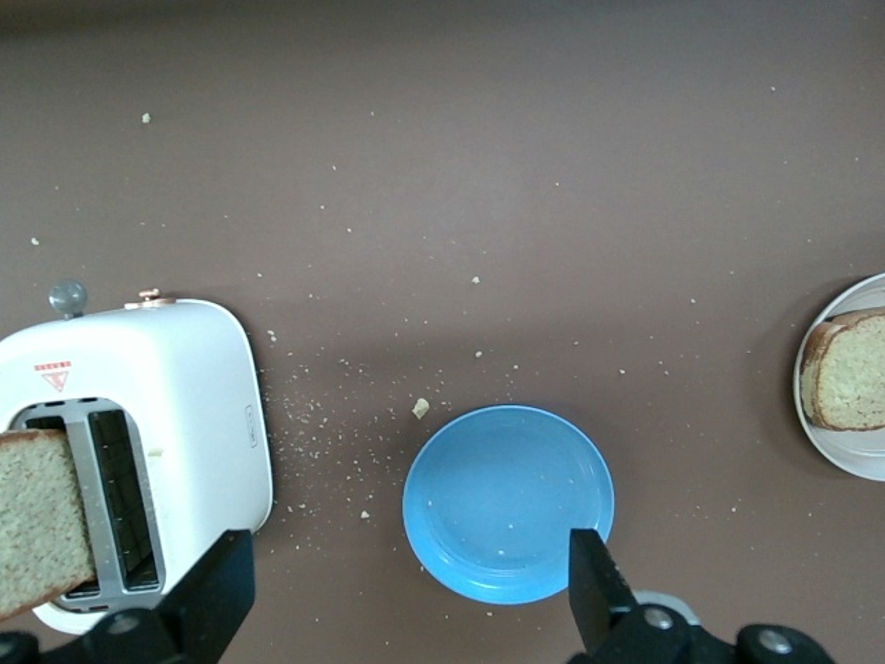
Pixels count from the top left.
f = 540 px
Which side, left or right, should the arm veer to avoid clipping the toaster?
right

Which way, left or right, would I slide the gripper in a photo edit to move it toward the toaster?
left

